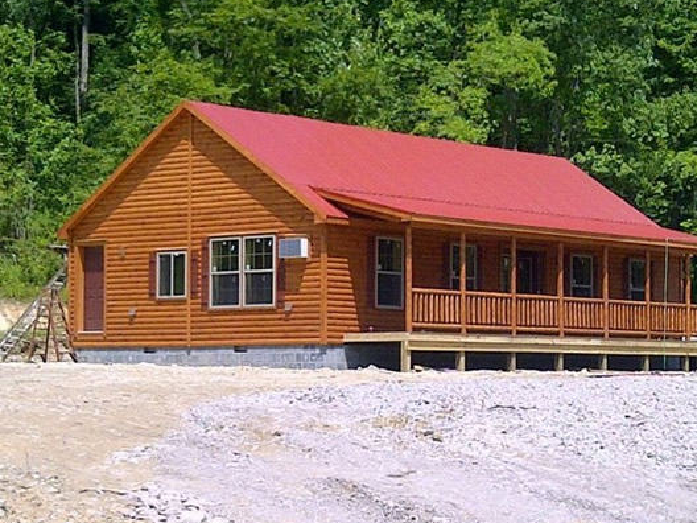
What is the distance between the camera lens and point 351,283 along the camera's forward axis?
92.7 ft

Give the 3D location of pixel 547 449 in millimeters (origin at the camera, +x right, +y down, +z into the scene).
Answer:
(2145, 2031, 17272)

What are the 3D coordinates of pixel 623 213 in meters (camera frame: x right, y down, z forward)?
(6.18, -1.08, 36.03)

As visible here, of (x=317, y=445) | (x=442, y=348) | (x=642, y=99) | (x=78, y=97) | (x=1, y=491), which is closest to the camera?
(x=1, y=491)

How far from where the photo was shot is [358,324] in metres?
28.3

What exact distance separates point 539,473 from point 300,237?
486 inches

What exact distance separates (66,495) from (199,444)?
327 cm

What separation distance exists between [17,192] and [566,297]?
19.5m

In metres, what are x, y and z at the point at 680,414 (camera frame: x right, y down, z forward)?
(4.06, 1.86, 19.53)

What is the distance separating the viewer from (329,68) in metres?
48.5

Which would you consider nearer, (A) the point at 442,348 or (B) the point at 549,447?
(B) the point at 549,447

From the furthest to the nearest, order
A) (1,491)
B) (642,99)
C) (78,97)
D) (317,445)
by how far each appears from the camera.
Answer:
(78,97) > (642,99) > (317,445) > (1,491)

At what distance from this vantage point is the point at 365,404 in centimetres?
1974

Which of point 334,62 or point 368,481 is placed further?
point 334,62

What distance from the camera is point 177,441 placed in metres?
17.0

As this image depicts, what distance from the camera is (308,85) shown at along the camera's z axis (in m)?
47.6

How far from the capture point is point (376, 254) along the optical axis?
28.9m

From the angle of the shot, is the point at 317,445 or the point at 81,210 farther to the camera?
the point at 81,210

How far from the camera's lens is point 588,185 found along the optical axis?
37.1 meters

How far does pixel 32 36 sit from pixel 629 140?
19.9 m

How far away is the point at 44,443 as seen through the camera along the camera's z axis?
53.6ft

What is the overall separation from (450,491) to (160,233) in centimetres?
1607

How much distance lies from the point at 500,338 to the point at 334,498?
15.1 m
